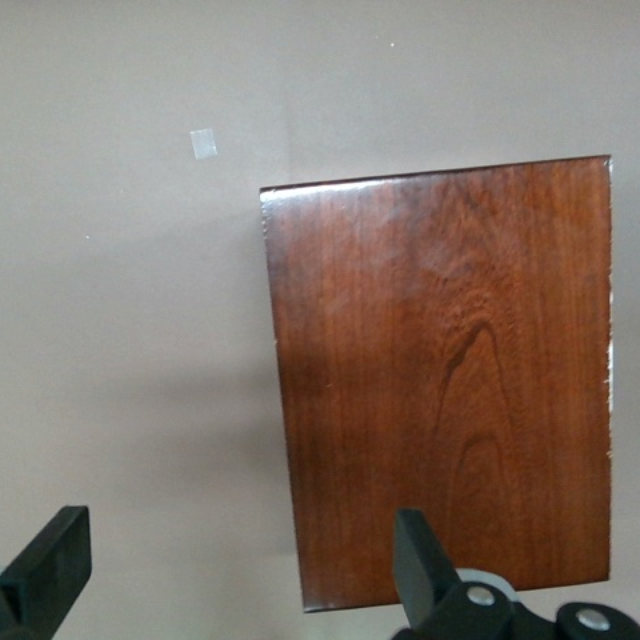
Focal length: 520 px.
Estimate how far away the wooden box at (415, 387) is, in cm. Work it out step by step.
Physical size ≈ 25.5 cm
Edge pixels: (282, 400), (611, 369)
Size in the image = sqrt((611 - 282)^2 + (400 - 369)^2) = 330 px
Depth = focal length * physical size / size in the image = 520 * 25.5 / 330 = 40.2 cm
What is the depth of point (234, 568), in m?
0.643
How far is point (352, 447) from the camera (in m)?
0.400
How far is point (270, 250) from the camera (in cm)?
37.6
